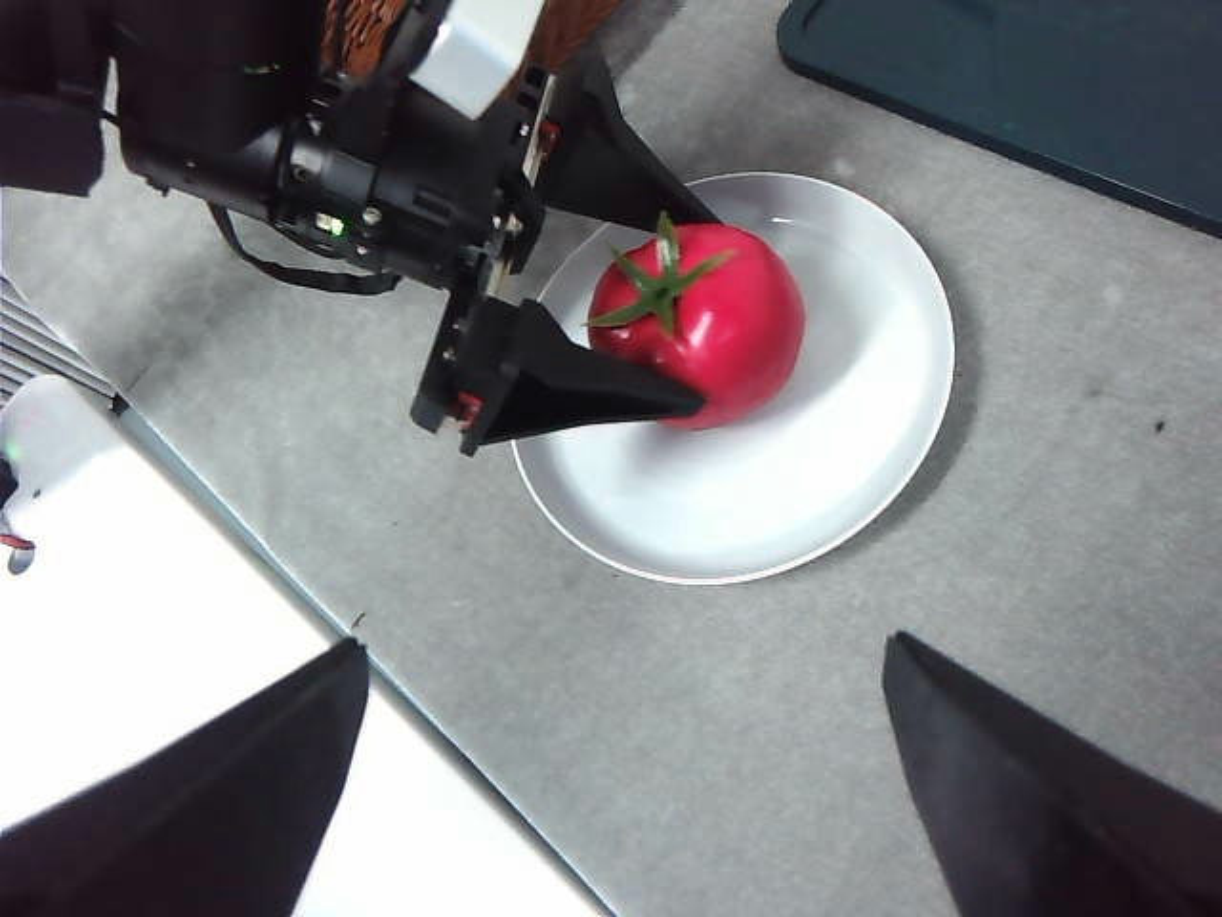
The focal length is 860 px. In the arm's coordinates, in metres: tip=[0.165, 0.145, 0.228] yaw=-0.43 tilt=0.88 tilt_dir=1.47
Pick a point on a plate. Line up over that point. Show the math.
Plate: at (860, 411)
Where the gripper would land: (842, 789)
Error right in the picture ≈ 0.023 m
Error up in the picture ≈ 0.137 m
Picture right, in the arm's axes = (cos(yaw), sin(yaw)) = (cos(-0.43), sin(-0.43)) = (0.909, -0.417)
Picture up, in the arm's axes = (-sin(yaw), cos(yaw)) = (0.417, 0.909)
Move = error right × picture right + error up × picture up = 0.023 × (0.909, -0.417) + 0.137 × (0.417, 0.909) = (0.078, 0.115) m
Goal = tip + move = (0.165, 0.145) + (0.078, 0.115) = (0.243, 0.260) m
Distance to move = √(0.078² + 0.115²) = 0.139 m
Lined up before moving (within 0.02 m)? 0.139 ≥ 0.02, so no
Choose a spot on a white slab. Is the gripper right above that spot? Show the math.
White slab: at (174, 707)
Where the gripper would land: (842, 789)
Error right in the picture ≈ -0.297 m
Error up in the picture ≈ 0.041 m
Picture right, in the arm's axes = (cos(yaw), sin(yaw)) = (cos(-0.43), sin(-0.43)) = (0.909, -0.417)
Picture up, in the arm's axes = (-sin(yaw), cos(yaw)) = (0.417, 0.909)
Move = error right × picture right + error up × picture up = -0.297 × (0.909, -0.417) + 0.041 × (0.417, 0.909) = (-0.253, 0.161) m
Goal = tip + move = (0.165, 0.145) + (-0.253, 0.161) = (-0.088, 0.306) m
Distance to move = √((-0.253)² + 0.161²) = 0.300 m
Lined up (within 0.02 m)? 0.300 ≥ 0.02, so no
